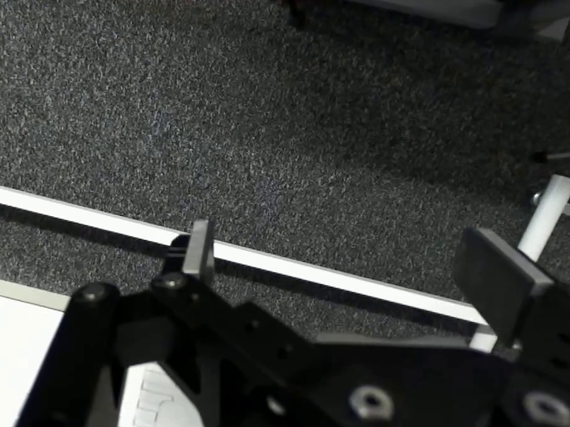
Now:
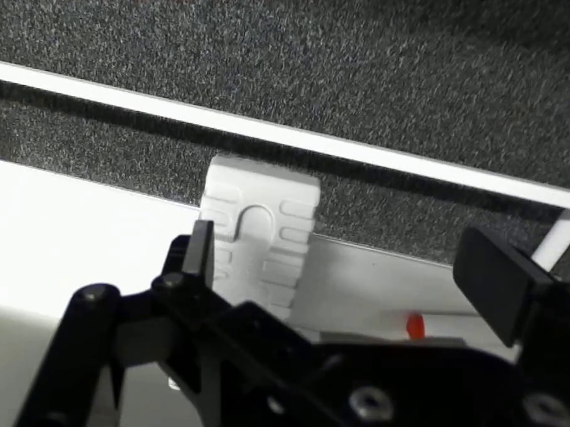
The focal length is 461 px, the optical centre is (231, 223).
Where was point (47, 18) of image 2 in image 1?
[12, 138]
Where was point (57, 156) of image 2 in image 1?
[6, 264]
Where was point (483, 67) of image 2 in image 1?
[398, 198]
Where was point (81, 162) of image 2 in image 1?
[30, 270]
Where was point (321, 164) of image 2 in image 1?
[264, 278]
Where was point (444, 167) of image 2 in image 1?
[371, 283]
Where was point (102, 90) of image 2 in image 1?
[57, 206]
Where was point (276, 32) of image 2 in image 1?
[223, 161]
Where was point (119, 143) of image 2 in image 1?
[71, 253]
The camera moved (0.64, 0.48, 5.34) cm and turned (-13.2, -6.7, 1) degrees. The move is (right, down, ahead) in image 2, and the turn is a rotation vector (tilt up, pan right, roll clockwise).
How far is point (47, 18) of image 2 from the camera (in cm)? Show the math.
In image 1: (12, 138)
Lens distortion: small
Without the rotation = (12, 138) rotated by (13.2, 6.7, -1) degrees = (60, 32)
Shift in y = 32 - 18 = 14 px
Pixels from centre = 32 - 223 = -191 px
Depth = (focal length * move down - pixels from centre * move ahead) / shift = (461 * 0.48 - (-191) * 5.34) / 14 = (221.28 - (-1019.94)) / 14 = 1241.22 / 14 = 88.7 cm
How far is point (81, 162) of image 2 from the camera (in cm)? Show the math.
In image 1: (30, 270)
Lens distortion: small
Without the rotation = (30, 270) rotated by (13.2, 6.7, -1) degrees = (91, 166)
Shift in x = 91 - 81 = 10 px
Pixels from centre = 91 - 231 = -140 px
Depth = (focal length * move right - pixels from centre * move ahead) / shift = (461 * 0.64 - (-140) * 5.34) / 10 = (295.04 - (-747.6)) / 10 = 1042.64 / 10 = 104.3 cm
